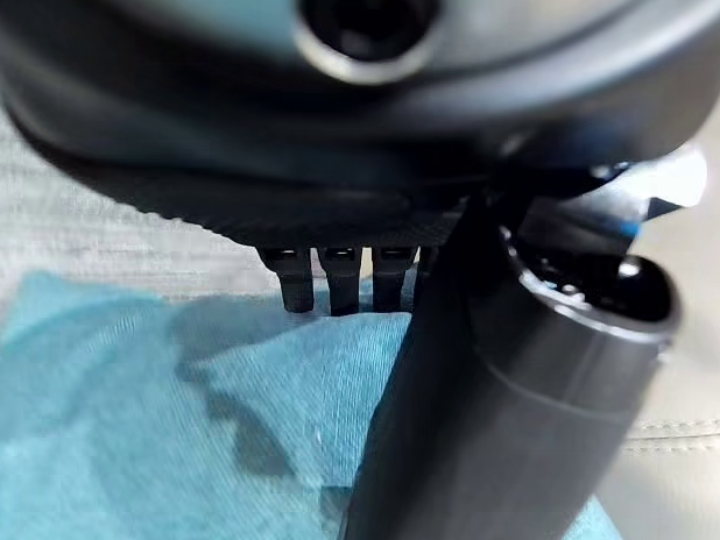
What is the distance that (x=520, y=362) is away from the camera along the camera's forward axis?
5.9cm

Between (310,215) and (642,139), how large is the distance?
0.201 feet

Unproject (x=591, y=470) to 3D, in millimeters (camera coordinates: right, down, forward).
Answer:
(50, 44, 73)

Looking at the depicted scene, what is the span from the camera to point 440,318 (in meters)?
0.07

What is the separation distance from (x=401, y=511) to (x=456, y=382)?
41mm

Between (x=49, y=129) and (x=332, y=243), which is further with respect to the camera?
(x=332, y=243)

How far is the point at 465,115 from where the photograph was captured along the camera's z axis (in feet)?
0.18

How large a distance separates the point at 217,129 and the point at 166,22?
1.6 cm

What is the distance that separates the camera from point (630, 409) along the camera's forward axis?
69 mm

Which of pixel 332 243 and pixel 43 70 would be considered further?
pixel 332 243

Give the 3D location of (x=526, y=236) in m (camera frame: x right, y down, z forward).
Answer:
(0.031, -0.006, 0.066)

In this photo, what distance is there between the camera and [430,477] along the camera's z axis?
0.08m

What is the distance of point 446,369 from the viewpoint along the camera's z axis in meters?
0.07

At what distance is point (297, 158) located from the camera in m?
0.07

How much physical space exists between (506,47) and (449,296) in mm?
41

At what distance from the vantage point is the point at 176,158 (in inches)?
2.74

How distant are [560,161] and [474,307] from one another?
0.099 feet

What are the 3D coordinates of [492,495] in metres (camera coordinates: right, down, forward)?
(0.030, 0.051, 0.077)

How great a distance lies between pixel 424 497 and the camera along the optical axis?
8.2cm

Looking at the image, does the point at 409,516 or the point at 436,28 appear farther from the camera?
the point at 409,516

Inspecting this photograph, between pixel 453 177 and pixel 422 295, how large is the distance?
0.093 ft
